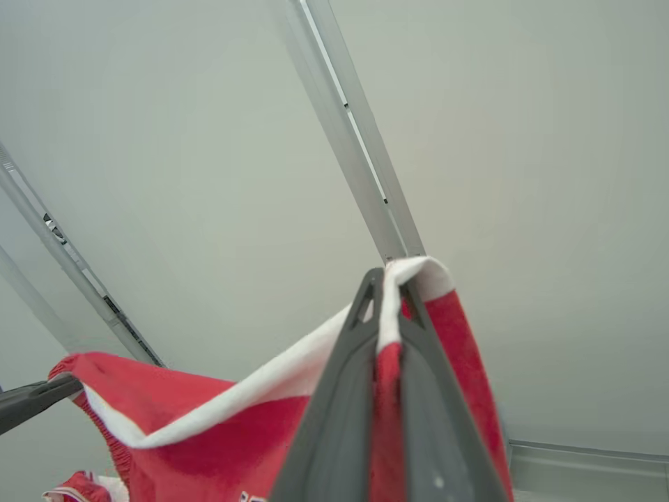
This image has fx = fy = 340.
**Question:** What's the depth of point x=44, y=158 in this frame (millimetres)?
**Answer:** Its depth is about 944 millimetres.

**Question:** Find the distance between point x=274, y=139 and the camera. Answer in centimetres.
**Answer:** Its depth is about 56 centimetres.

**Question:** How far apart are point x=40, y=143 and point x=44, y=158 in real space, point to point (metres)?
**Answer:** I'd say 0.04 metres.

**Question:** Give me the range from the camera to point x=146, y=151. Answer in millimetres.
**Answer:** Roughly 730 millimetres from the viewpoint.

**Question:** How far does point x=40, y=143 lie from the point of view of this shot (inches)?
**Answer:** Looks like 36 inches.

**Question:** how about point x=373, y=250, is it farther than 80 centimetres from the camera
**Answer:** Nope

